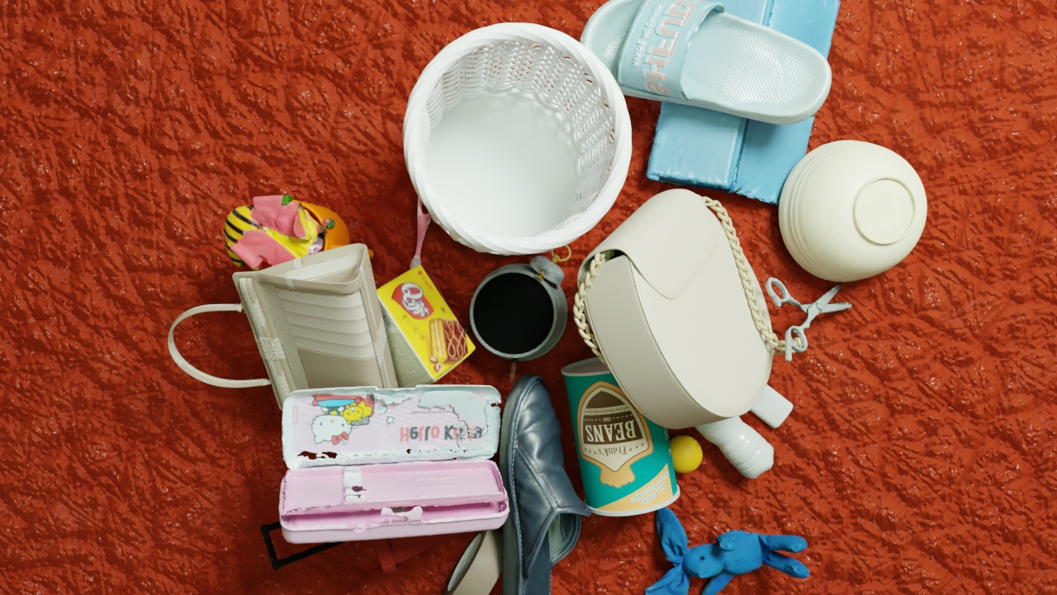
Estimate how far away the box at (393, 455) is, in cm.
68.1
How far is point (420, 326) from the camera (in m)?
0.743
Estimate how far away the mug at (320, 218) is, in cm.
76.7
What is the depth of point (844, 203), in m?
0.736
